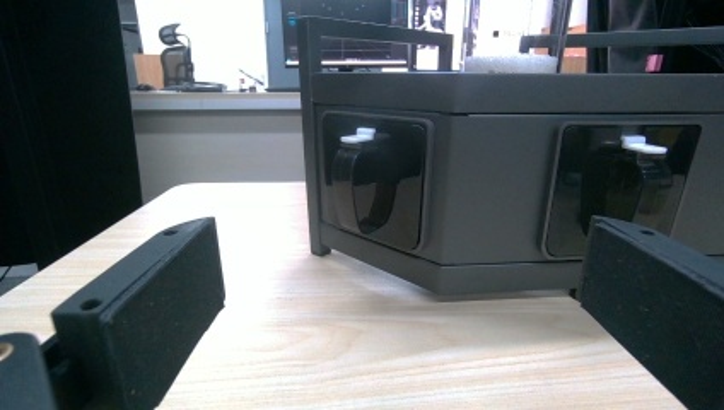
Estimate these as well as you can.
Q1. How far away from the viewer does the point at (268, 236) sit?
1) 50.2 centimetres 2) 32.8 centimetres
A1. 2

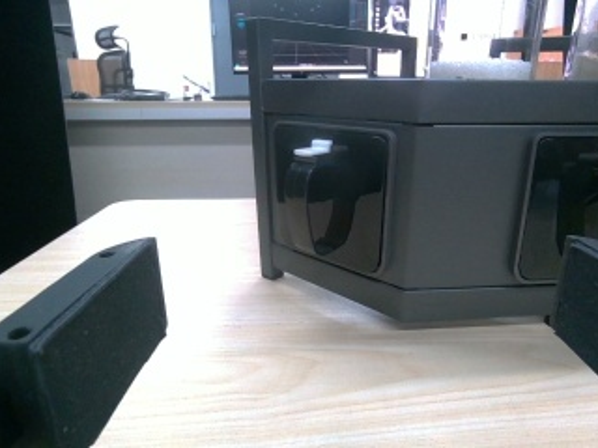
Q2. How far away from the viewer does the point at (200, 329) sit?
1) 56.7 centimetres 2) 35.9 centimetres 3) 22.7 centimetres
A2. 3

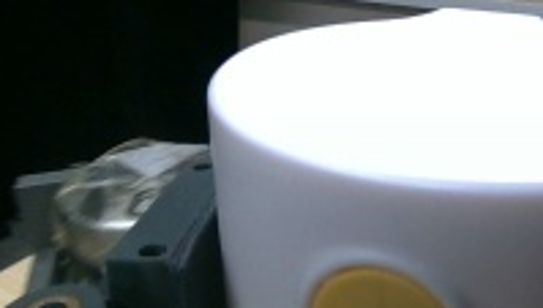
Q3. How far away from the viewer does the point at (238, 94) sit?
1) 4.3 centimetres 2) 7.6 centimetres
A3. 2

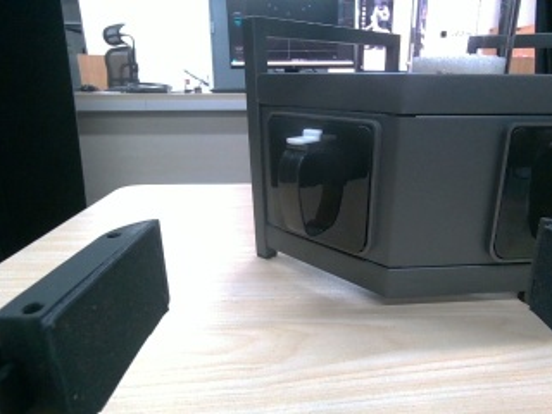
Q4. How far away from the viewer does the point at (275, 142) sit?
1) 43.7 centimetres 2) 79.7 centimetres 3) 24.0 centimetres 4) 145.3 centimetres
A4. 3

